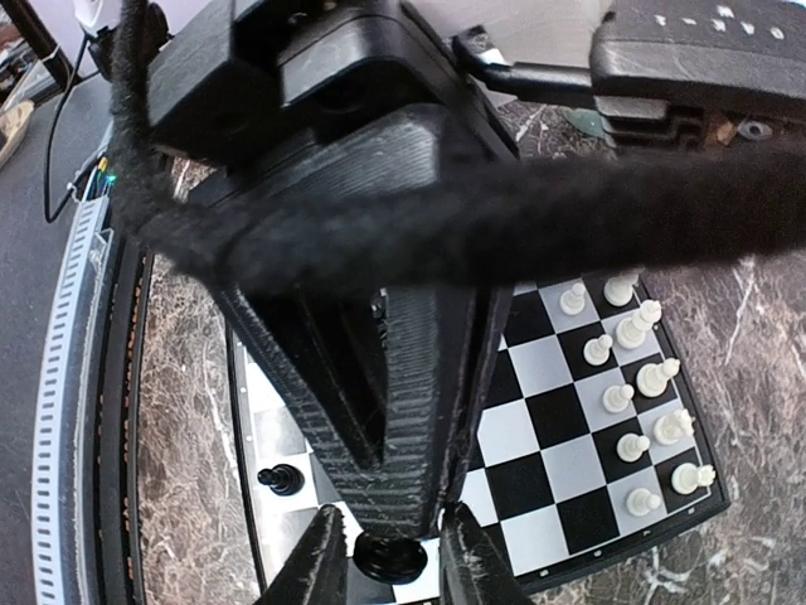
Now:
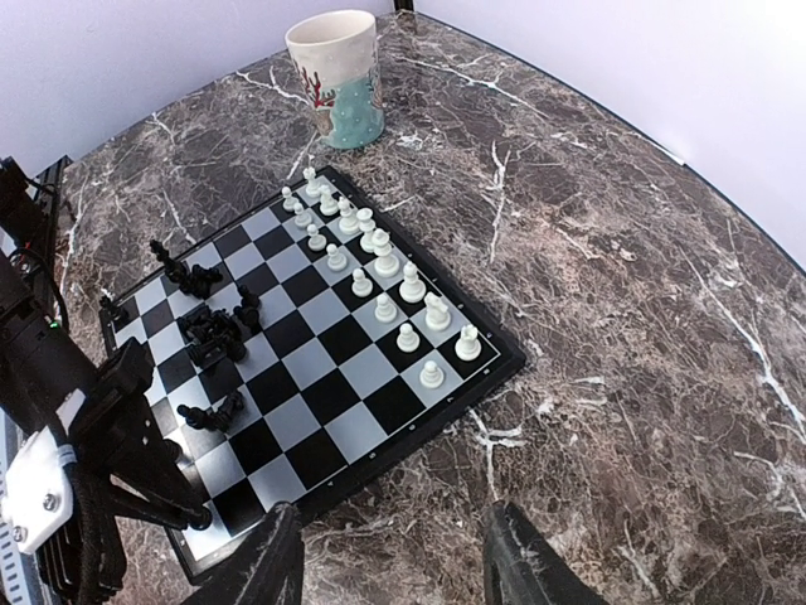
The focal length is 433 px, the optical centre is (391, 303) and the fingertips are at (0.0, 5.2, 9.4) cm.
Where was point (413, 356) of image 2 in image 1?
[628, 467]
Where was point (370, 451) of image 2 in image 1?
[543, 568]
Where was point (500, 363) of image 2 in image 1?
[707, 505]
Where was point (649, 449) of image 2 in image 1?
out of view
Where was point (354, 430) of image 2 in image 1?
[534, 537]
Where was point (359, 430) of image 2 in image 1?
[540, 538]
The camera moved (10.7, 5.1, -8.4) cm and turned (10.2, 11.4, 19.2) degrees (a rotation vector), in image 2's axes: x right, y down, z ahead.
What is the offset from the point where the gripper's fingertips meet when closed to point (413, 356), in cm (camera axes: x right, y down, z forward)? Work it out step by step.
Match in image 1: (628, 467)
Lens distortion: too large to triangulate
Estimated depth ~ 30.2 cm
Right of the camera = (x - centre x) * depth / focal length = (413 - 391) * 30.2 / 433 = 1.5 cm
Down from the camera = (y - centre y) * depth / focal length = (356 - 303) * 30.2 / 433 = 3.7 cm
Offset = (right, down, depth) - fingertips = (1.5, 3.7, 30.2) - (0.0, 5.2, 9.4) = (1.5, -1.5, 20.8) cm
Is that point where the fingertips would close? no
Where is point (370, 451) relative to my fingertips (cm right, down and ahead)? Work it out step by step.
Match in image 1: (543, 568)
Lens distortion: too large to triangulate
Estimated depth ~ 26.9 cm
Right of the camera ~ -1.3 cm
Down from the camera ~ 9.6 cm
Offset = (right, down, depth) - fingertips = (-1.3, 9.6, 26.9) - (0.0, 5.2, 9.4) = (-1.3, 4.4, 17.5) cm
Is that point where the fingertips would close? no
